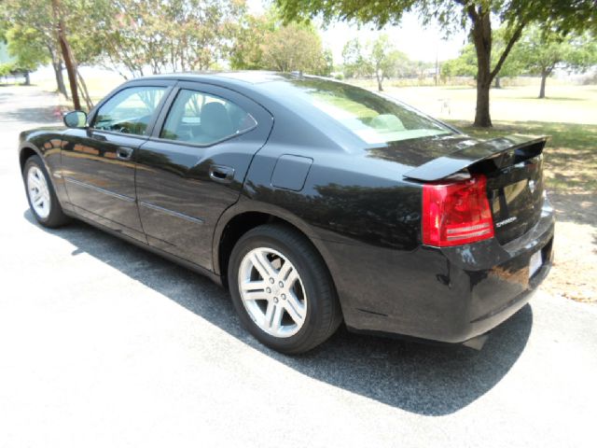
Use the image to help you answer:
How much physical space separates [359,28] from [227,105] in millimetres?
13722

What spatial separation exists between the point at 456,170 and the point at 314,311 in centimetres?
103

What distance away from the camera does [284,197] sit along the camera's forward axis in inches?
98.6

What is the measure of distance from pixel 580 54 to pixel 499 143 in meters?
62.8

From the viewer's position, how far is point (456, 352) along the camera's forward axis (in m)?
2.80

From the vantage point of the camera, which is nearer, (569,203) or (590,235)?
(590,235)

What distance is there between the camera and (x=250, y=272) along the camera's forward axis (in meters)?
2.86

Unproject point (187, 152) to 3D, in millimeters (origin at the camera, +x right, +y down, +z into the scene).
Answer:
(-744, -476, 3092)

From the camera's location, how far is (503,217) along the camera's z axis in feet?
7.57

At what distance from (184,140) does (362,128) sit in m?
1.25

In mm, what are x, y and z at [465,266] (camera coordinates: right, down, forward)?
(748, 191, 2082)

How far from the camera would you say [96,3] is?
15852mm

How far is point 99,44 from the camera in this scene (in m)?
17.5

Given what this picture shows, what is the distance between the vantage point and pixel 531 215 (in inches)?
102

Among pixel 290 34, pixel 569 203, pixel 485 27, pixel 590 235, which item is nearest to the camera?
pixel 590 235

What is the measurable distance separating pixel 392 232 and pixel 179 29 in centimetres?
1802

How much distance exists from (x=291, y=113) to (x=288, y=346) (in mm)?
1362

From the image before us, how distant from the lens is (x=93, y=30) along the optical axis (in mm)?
16812

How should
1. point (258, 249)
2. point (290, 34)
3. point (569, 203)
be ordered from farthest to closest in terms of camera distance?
1. point (290, 34)
2. point (569, 203)
3. point (258, 249)

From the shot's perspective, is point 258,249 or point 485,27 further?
point 485,27

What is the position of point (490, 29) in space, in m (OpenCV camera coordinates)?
(6.36, -6.46, 15.38)

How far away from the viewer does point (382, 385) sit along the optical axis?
98.0 inches
